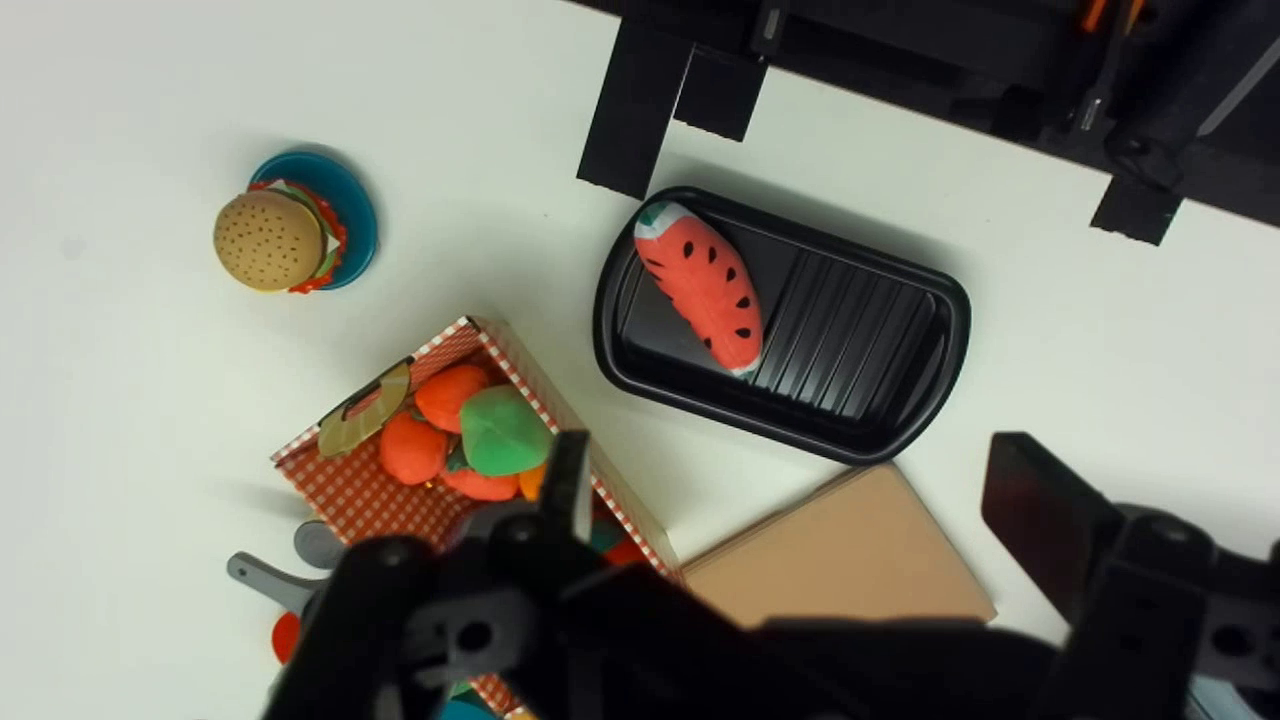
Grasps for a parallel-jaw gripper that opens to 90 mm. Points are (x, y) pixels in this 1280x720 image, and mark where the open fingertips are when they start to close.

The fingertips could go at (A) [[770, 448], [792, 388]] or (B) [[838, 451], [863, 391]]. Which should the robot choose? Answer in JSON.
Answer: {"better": "A", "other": "off_balance"}

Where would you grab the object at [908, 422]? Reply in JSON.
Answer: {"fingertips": [[823, 287], [872, 207]]}

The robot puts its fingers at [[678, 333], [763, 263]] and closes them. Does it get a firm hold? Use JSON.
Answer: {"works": true}

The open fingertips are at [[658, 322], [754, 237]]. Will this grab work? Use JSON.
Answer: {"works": true}

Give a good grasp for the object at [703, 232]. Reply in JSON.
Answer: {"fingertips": [[661, 311], [752, 252]]}

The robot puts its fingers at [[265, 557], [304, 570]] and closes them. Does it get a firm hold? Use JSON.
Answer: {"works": false, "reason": "too_narrow"}

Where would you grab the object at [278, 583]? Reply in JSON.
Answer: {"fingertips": [[233, 548], [336, 579]]}

